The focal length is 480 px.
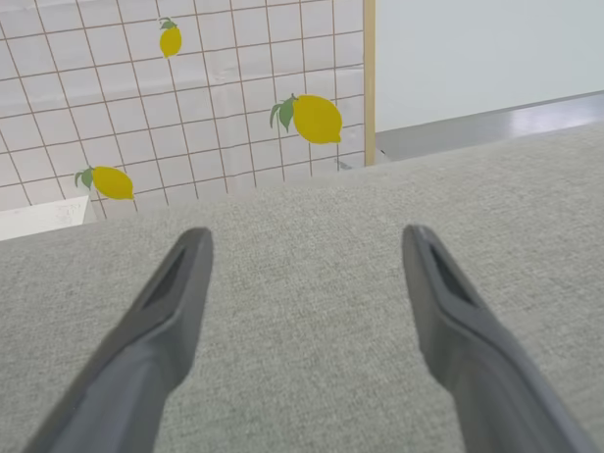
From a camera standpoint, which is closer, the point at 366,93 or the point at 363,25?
the point at 363,25

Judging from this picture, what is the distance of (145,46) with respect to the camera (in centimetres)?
65.7

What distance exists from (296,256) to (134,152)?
595mm

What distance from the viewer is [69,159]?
70.8 centimetres

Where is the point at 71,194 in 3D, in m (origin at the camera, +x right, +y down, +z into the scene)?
(-0.362, -0.051, 0.737)

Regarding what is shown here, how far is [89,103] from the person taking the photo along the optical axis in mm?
674

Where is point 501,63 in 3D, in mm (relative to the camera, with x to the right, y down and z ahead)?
(435, -360, 1058)

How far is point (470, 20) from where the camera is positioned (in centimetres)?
98.5

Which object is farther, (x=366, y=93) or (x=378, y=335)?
(x=366, y=93)

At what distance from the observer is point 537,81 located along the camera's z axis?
111.0 cm

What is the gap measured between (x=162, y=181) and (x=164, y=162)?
35 millimetres

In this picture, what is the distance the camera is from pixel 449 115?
1091mm

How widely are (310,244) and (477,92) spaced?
0.99 meters

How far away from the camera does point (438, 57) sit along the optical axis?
1010 mm

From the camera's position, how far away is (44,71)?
2.086 feet

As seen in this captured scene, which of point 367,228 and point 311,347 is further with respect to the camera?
point 367,228

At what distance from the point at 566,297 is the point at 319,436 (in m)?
0.10
